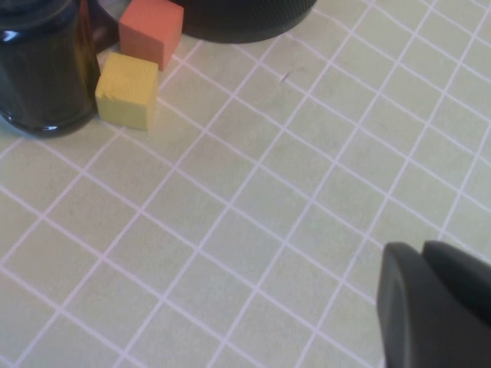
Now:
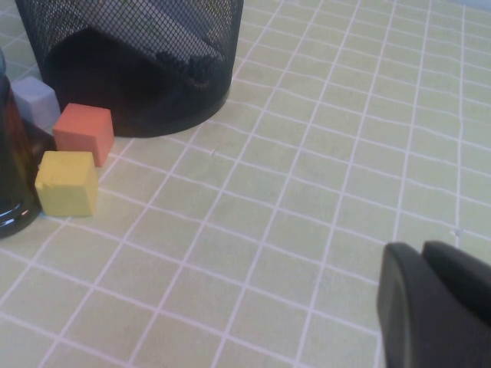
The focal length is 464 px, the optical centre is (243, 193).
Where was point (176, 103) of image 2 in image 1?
[257, 12]
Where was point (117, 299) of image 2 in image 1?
[161, 229]
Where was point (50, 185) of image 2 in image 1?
[110, 97]
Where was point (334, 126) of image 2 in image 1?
[423, 72]
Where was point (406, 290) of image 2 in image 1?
on the gripper
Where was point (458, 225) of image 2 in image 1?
out of view
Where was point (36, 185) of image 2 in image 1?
[96, 93]
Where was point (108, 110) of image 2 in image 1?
[181, 9]
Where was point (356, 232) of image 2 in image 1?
[409, 208]
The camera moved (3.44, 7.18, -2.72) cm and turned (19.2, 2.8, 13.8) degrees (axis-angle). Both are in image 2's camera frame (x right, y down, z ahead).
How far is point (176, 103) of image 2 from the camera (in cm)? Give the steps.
Match in image 1: (257, 12)
Lens distortion: small
With the camera's turn undone = (257, 12) rotated by (-19.2, -2.8, -13.8) degrees = (211, 179)
Disparity in y = 179 − 103 = 76 px
Pixels from centre = 179 − 193 = -14 px
Depth = (focal length × move down − pixels from centre × move ahead) ÷ disparity = (464 × 7.18 − (-14) × (-2.72)) ÷ 76 = (3331.52 − 38.08) ÷ 76 = 3293.44 ÷ 76 = 43.3 cm
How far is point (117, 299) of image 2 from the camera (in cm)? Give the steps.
Match in image 1: (161, 229)
Lens distortion: small
With the camera's turn undone = (161, 229) rotated by (-19.2, -2.8, -13.8) degrees = (161, 420)
Disparity in y = 420 − 299 = 121 px
Pixels from centre = 420 − 193 = 227 px
Depth = (focal length × move down − pixels from centre × move ahead) ÷ disparity = (464 × 7.18 − 227 × (-2.72)) ÷ 121 = (3331.52 − (-617.44)) ÷ 121 = 3948.96 ÷ 121 = 32.6 cm
